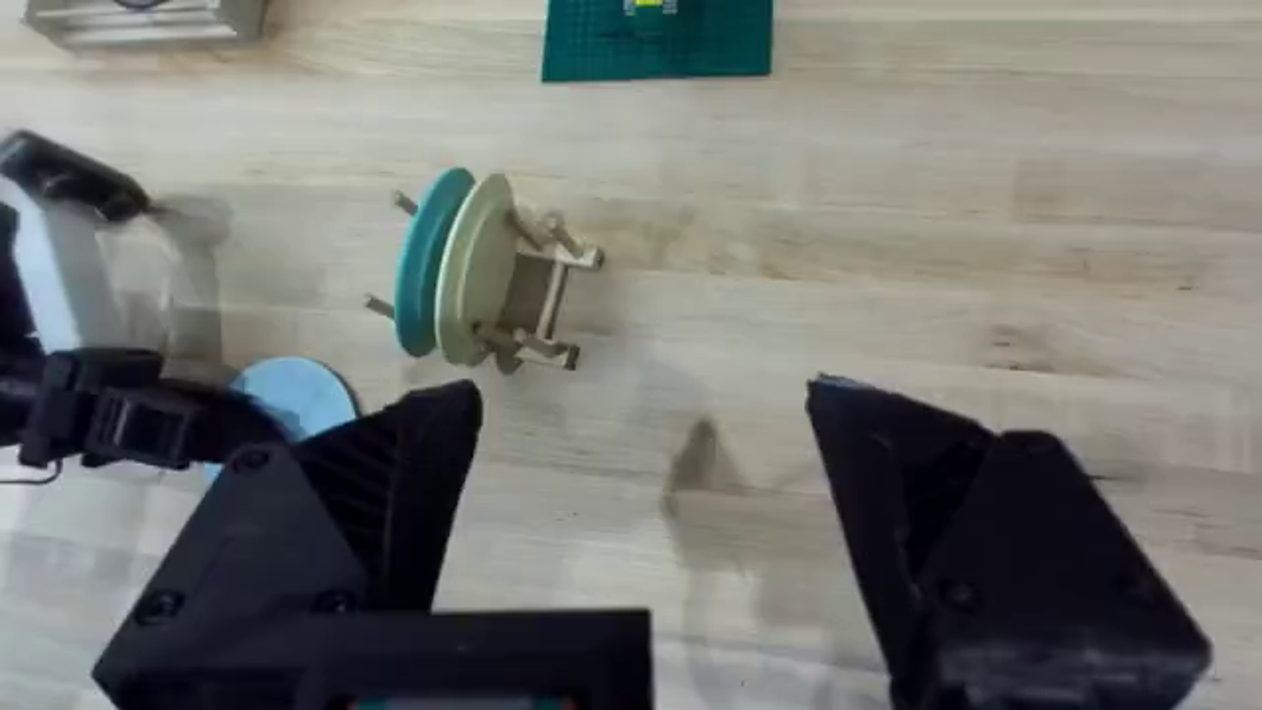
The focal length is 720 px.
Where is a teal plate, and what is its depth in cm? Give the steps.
Location: (454, 186)
Opposite edges: (405, 350), (449, 170)
Apparent span = sqrt((449 - 405)^2 + (350 - 170)^2) = 185 px
Physical span: about 10.3 cm
Distance = focal length * physical span / apparent span = 720 * 10.3 / 185 = 40.1 cm
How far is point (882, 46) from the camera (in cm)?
47.8
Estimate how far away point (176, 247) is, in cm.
54.9
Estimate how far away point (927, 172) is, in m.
0.46
